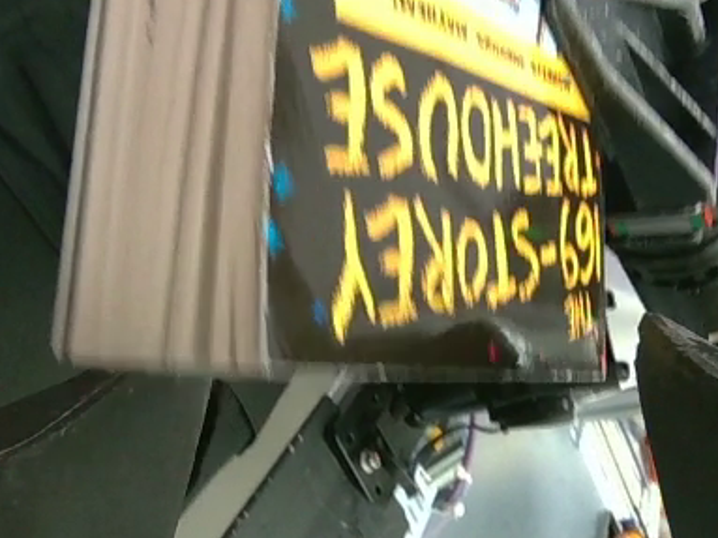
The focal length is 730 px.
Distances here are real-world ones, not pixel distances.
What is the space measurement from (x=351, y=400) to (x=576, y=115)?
0.325 m

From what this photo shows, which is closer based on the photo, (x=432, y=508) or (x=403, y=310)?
(x=403, y=310)

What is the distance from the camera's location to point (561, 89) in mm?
163

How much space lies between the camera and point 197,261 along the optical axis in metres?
0.085

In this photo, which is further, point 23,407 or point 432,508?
point 432,508

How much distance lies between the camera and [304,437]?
0.430 m

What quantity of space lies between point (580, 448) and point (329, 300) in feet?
2.630

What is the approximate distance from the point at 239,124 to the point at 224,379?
0.806 ft

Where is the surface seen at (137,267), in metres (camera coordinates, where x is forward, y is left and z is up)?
(0.086, 0.025, 0.000)

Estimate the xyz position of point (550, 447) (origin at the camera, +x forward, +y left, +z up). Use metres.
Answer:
(0.747, -0.197, -0.183)

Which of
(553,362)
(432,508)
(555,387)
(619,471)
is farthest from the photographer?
(619,471)

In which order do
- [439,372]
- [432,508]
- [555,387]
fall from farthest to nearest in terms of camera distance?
[432,508] → [555,387] → [439,372]

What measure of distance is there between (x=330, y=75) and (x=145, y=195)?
0.091 ft

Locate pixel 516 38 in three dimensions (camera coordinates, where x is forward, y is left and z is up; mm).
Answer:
(144, -32, 46)

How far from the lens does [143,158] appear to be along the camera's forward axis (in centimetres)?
8.9

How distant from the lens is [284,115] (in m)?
0.087

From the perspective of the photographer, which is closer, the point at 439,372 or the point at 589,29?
the point at 439,372

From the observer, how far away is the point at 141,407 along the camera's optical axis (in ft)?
0.389

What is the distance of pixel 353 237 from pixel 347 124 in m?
0.015

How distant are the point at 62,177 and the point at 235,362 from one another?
8.77 inches

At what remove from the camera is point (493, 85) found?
0.134 meters

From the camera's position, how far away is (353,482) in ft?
1.497

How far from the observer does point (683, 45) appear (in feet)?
0.712
